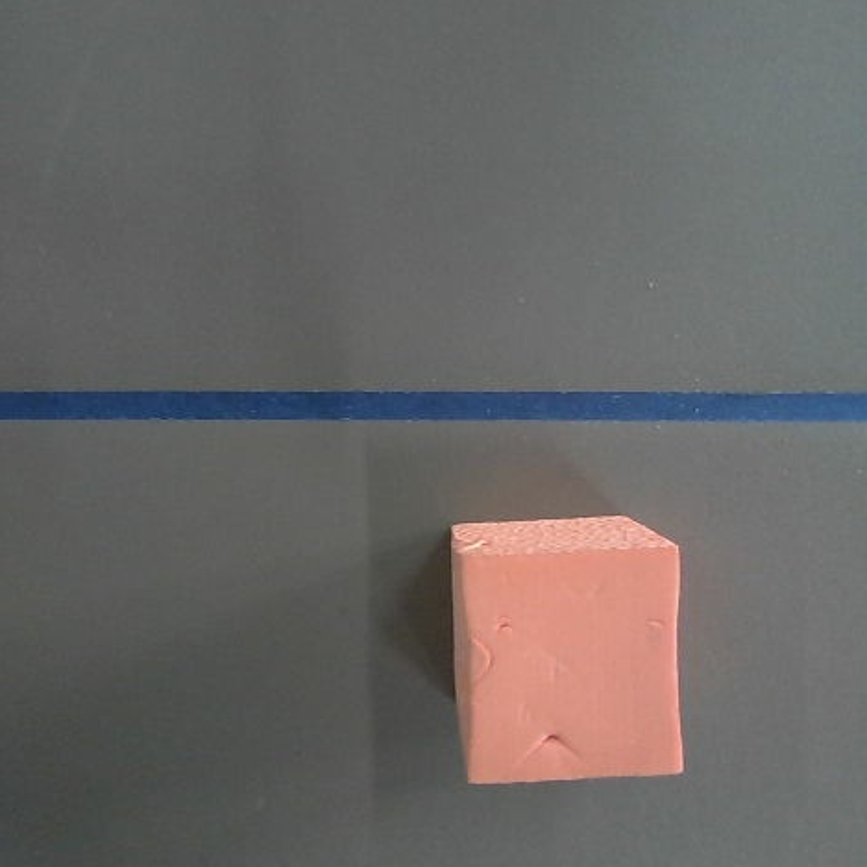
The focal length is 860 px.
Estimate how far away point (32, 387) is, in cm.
29.1
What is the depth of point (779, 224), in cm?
29.0
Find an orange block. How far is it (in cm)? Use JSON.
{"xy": [566, 603], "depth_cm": 23.0}
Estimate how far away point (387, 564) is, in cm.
29.2
